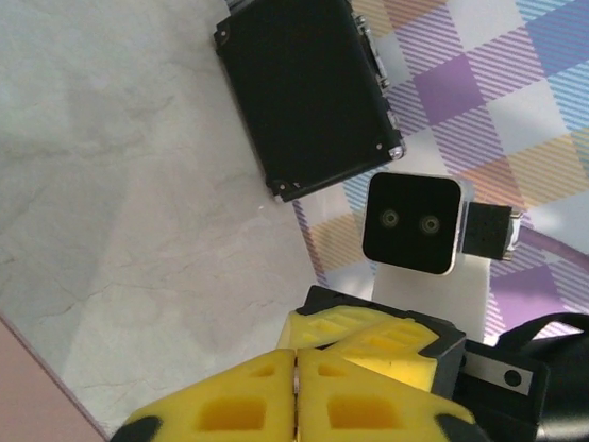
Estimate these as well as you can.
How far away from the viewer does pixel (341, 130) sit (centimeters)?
58.5 cm, roughly.
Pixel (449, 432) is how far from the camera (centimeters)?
I'd say 5.8 cm.
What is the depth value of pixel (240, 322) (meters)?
Maybe 0.496 m.
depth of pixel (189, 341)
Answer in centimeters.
The depth is 41.5 cm.
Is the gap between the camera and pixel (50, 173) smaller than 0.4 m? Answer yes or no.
Yes.
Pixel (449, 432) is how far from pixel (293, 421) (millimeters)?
They're about 22 mm apart.
